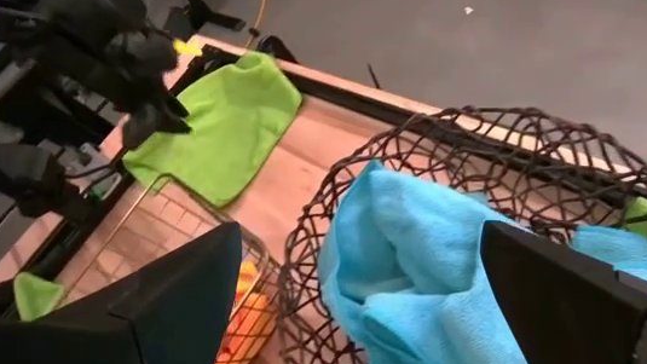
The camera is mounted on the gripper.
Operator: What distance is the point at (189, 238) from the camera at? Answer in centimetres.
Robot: 57.7 cm.
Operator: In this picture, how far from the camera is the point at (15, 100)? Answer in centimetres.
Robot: 84.7 cm.
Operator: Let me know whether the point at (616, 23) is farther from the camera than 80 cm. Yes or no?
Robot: Yes.
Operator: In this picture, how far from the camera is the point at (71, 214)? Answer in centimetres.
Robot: 65.3 cm.
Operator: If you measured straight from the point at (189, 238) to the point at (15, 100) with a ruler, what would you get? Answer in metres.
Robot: 0.605 m.
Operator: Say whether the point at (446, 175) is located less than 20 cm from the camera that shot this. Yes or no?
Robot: No.
